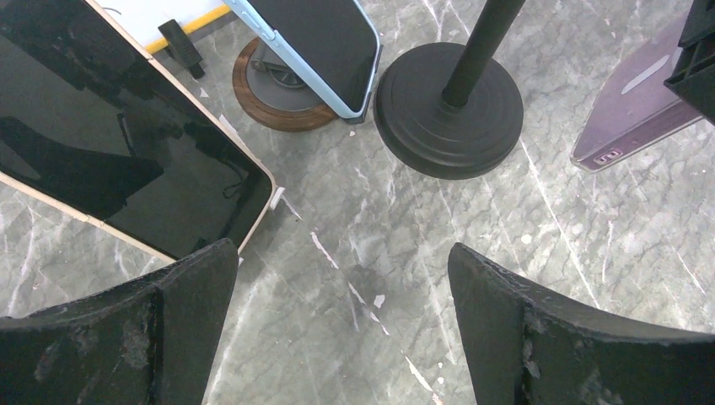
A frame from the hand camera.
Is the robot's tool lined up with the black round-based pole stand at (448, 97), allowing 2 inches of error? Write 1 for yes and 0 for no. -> 0
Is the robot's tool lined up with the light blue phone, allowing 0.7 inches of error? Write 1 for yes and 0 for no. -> 0
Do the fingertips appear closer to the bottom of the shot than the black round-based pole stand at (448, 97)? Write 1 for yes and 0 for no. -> 1
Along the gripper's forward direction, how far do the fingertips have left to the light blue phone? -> 5.4 inches
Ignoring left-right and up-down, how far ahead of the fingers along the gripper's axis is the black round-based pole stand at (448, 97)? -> 5.4 inches
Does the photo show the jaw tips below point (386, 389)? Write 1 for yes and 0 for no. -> 0
